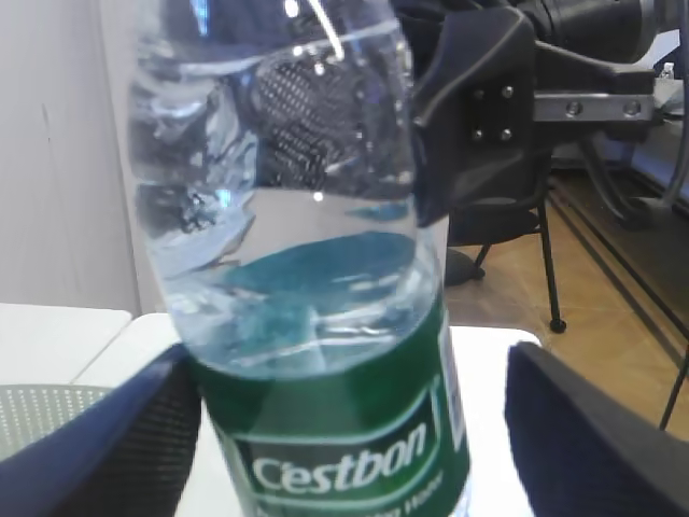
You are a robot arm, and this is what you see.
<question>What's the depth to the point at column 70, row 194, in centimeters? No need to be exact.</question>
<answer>roughly 158 cm</answer>
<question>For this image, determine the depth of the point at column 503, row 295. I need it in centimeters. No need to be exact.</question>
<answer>roughly 234 cm</answer>
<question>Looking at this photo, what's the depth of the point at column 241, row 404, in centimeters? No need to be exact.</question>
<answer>roughly 9 cm</answer>
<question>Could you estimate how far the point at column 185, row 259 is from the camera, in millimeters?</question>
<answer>roughly 92 mm</answer>
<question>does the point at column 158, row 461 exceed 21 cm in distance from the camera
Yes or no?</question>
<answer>no</answer>
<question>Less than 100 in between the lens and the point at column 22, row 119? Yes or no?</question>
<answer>yes</answer>
